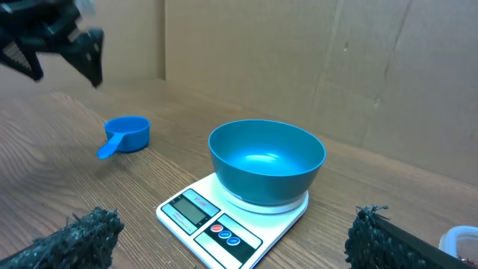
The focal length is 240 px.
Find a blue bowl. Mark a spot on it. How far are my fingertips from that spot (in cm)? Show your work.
Where the fingertips would meet: at (236, 222), depth ~ 9.5 cm
Blue bowl: at (267, 154), depth ~ 42.3 cm
Forward = object depth - fingertip depth = 42.3 - 9.5 = 32.8 cm
Right of the fingertips ~ 5.4 cm
Down from the fingertips ~ 0.2 cm
Straight-line distance = sqrt(forward**2 + right**2 + down**2) = sqrt(32.8**2 + 5.4**2 + 0.2**2) = 33.2 cm
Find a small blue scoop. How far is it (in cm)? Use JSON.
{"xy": [131, 134], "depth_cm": 47.1}
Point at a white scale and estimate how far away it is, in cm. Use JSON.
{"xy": [229, 230], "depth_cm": 30.4}
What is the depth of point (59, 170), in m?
0.42
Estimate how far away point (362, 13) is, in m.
0.53
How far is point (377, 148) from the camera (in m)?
0.57
